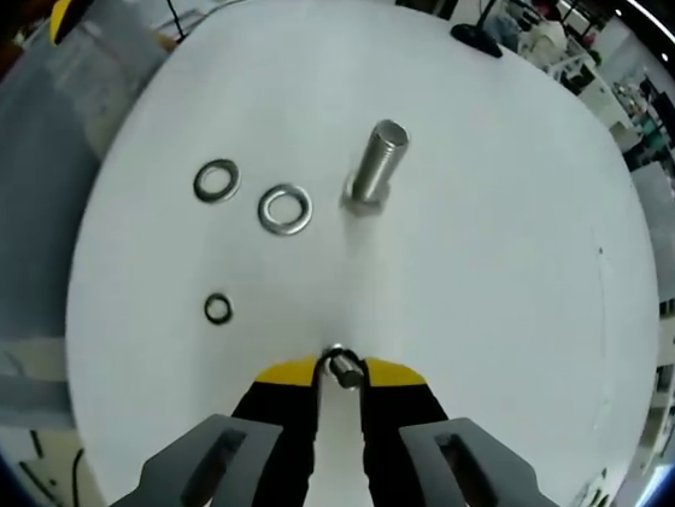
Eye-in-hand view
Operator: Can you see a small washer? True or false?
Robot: True.
